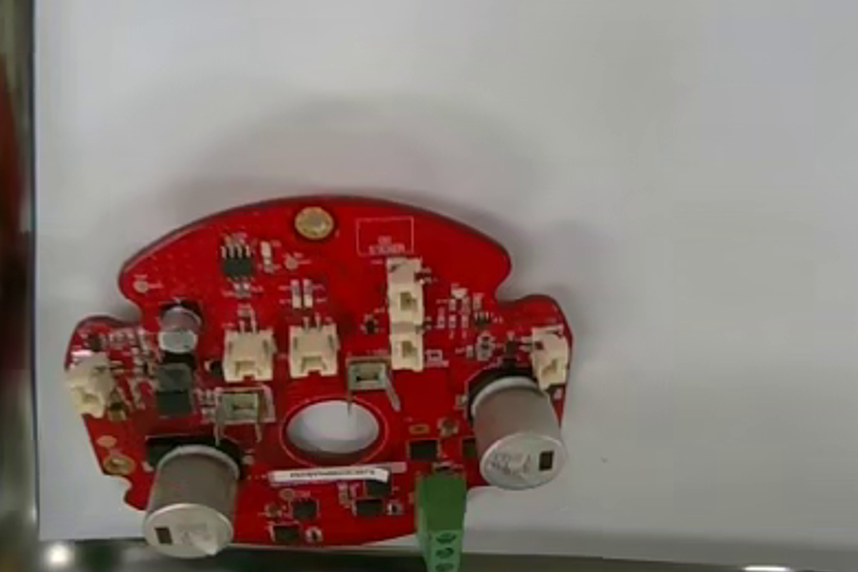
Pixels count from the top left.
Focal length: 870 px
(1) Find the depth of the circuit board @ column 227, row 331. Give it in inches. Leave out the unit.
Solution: 5.9
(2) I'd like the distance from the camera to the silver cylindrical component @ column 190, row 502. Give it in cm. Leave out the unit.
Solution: 15.5
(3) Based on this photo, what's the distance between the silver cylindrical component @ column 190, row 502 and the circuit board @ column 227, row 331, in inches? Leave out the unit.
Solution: 1.3
